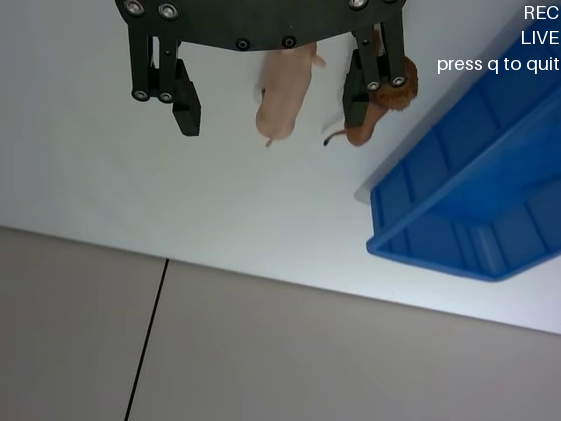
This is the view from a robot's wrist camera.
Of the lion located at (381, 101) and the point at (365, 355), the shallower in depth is the lion located at (381, 101).
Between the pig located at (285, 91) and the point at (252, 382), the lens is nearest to the pig located at (285, 91).
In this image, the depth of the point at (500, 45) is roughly 0.245 m.
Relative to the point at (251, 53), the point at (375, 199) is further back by 0.105 m.
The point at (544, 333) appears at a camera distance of 0.710 m.
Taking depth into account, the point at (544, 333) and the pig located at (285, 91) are 0.798 m apart.
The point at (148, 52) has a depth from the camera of 0.135 m.
